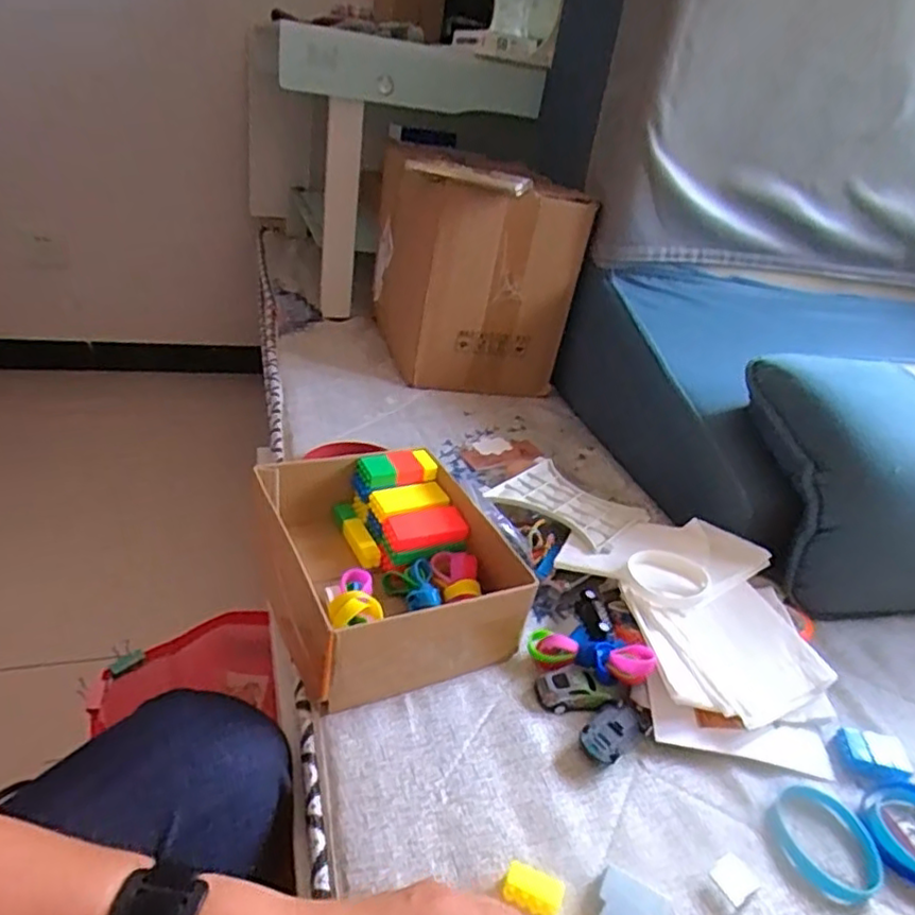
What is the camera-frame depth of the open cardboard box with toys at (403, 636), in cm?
57.9
